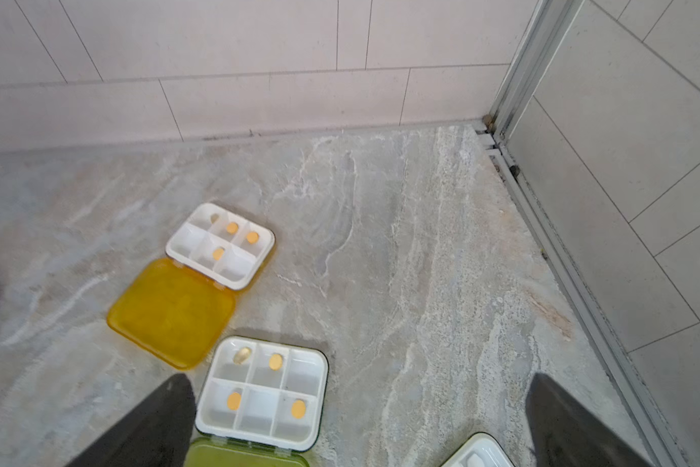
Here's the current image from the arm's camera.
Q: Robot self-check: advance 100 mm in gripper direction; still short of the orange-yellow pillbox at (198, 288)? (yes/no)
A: Yes.
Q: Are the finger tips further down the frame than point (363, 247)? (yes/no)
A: Yes.
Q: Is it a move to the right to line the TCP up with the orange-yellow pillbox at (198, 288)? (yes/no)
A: No.
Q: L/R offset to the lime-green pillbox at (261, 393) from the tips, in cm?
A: Looks like 7.7 cm to the left.
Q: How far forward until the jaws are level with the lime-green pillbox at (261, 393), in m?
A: Looks like 0.120 m.
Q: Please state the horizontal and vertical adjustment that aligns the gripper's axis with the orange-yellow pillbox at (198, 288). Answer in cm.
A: Shift 15.0 cm to the left and 13.2 cm down.
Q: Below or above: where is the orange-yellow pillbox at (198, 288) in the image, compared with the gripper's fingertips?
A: In the image, the orange-yellow pillbox at (198, 288) is above the gripper's fingertips.
